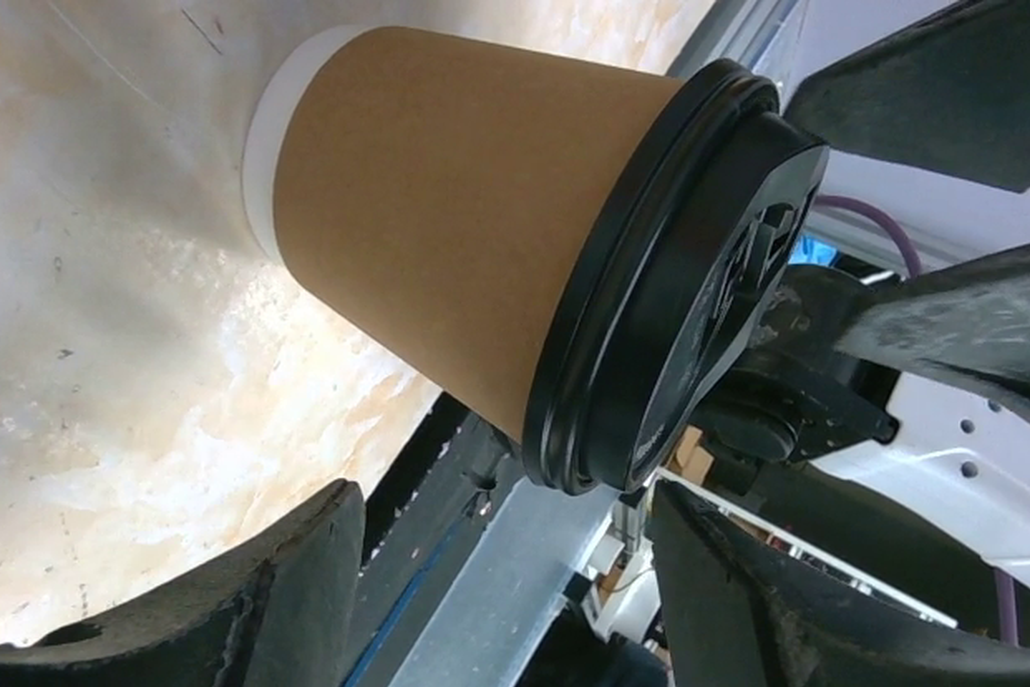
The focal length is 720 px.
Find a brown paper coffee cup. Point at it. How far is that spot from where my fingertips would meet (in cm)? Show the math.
Where the fingertips would meet: at (504, 492), depth ≈ 14.9 cm
Brown paper coffee cup: at (442, 145), depth ≈ 12.7 cm
Ahead = object depth - fingertip depth = 12.7 - 14.9 = -2.2 cm
Right of the fingertips ≈ -1.1 cm
Down from the fingertips ≈ -6.4 cm
Distance = sqrt(ahead^2 + right^2 + down^2) = sqrt((-2.2)^2 + (-1.1)^2 + (-6.4)^2) = 6.9 cm
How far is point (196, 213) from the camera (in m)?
0.149
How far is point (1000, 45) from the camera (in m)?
0.140
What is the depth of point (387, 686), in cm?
39.9
